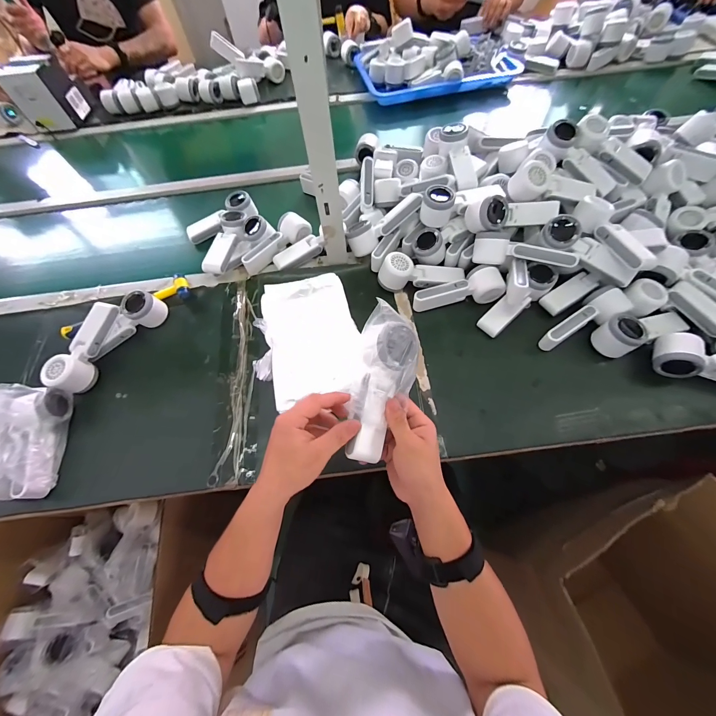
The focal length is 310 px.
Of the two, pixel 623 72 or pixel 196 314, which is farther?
pixel 623 72

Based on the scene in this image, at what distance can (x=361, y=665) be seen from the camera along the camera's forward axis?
0.353m

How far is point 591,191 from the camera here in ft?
1.879

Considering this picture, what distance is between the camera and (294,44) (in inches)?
13.32

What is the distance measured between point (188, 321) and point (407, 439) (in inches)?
19.87

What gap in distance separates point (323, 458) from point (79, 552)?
75.0 cm

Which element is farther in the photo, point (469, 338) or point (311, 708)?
point (469, 338)

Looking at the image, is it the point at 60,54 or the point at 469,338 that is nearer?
the point at 469,338

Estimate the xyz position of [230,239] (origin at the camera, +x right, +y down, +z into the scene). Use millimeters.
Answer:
(-273, -254, 657)

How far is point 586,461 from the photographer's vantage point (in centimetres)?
118.0

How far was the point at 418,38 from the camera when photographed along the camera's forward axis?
93.9cm

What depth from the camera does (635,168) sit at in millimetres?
592

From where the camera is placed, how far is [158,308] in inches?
23.16

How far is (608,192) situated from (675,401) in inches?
15.70

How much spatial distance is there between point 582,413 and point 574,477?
3.114ft

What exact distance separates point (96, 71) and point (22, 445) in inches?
51.51

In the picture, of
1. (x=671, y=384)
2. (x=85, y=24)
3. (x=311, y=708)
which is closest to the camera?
(x=311, y=708)

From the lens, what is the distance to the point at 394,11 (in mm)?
1272

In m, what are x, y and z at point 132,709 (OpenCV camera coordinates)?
(-0.192, 0.300, 0.261)

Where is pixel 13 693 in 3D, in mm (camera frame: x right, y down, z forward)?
(-681, 662, 605)

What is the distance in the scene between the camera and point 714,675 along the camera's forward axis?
2.466 feet

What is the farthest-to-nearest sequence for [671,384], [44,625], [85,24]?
[85,24]
[44,625]
[671,384]

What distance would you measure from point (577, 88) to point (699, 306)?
96.5 centimetres
